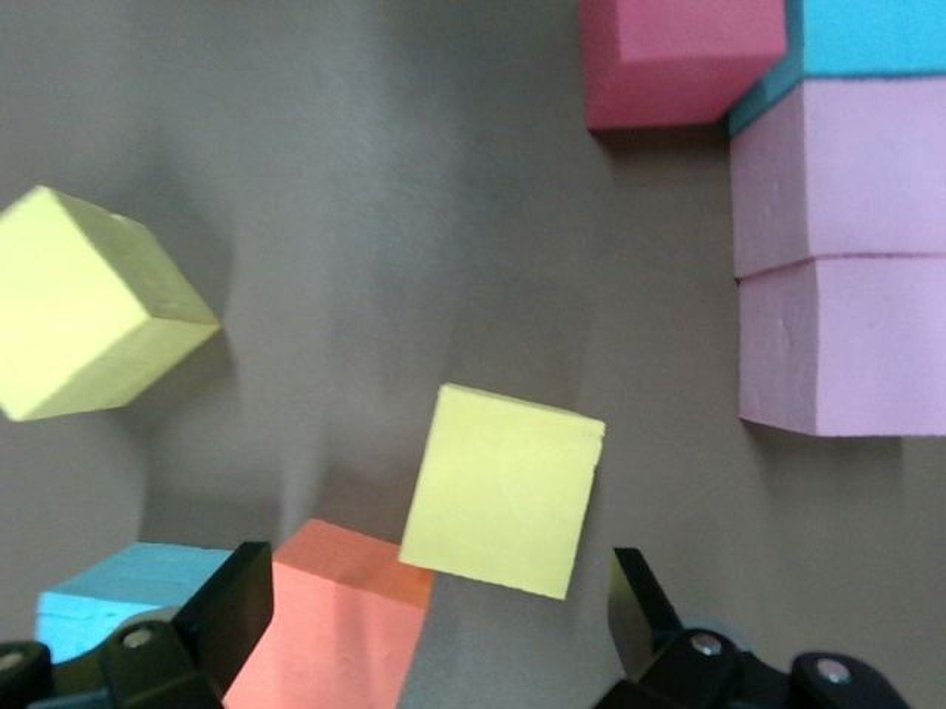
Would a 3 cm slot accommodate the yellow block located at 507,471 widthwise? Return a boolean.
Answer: false
